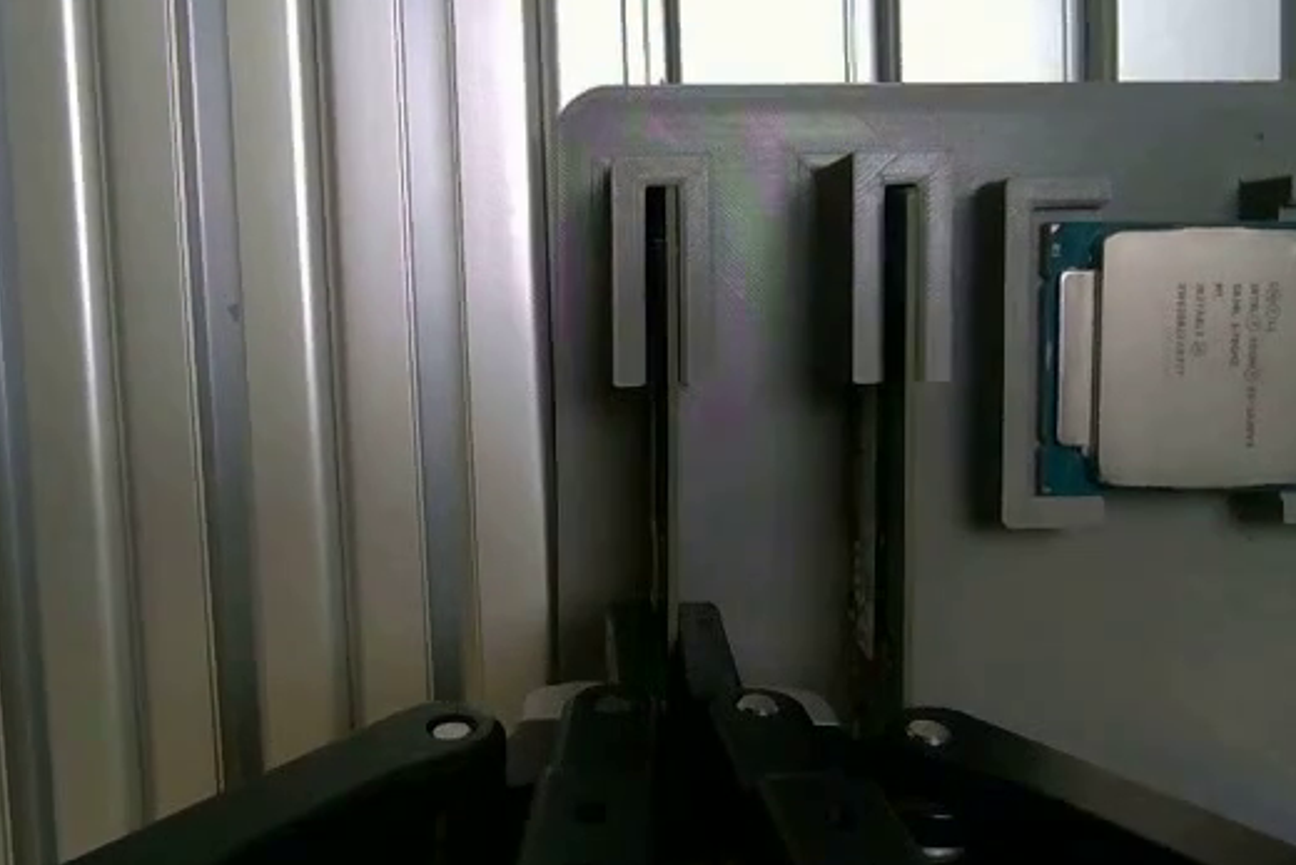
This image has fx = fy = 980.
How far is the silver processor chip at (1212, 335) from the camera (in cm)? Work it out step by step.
True size ≈ 4.1 cm
Endpoints: (1209, 486), (1215, 227)
Size in the image = √((1215 - 1209)² + (486 - 227)²) = 259 px
Depth = focal length · true size / size in the image = 980 · 4.1 / 259 = 15.5 cm
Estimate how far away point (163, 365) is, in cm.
17.6
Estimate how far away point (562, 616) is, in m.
0.175
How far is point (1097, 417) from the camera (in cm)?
15.5
